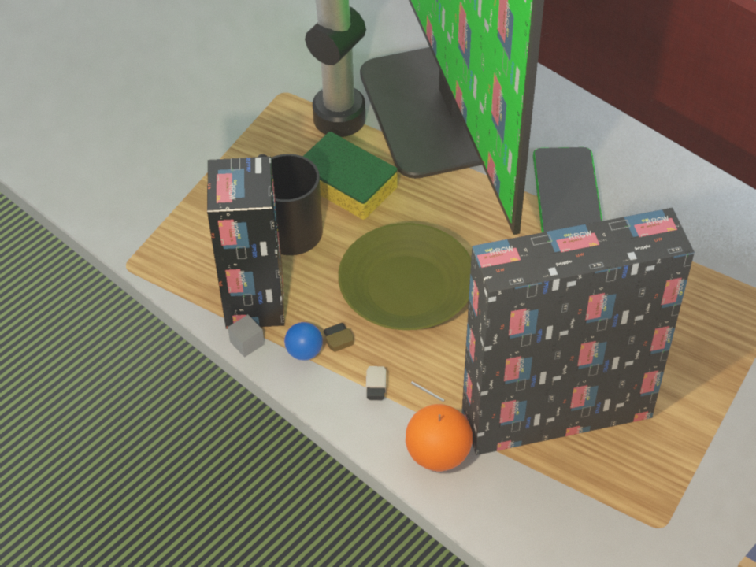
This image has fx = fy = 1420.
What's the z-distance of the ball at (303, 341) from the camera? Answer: 1.57 m
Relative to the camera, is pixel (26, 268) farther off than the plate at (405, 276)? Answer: yes
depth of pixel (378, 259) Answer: 1.68 m
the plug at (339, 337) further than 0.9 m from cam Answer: yes
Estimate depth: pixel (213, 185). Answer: 1.49 m
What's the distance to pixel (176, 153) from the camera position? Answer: 1.80 m
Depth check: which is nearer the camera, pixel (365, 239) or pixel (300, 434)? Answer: pixel (365, 239)
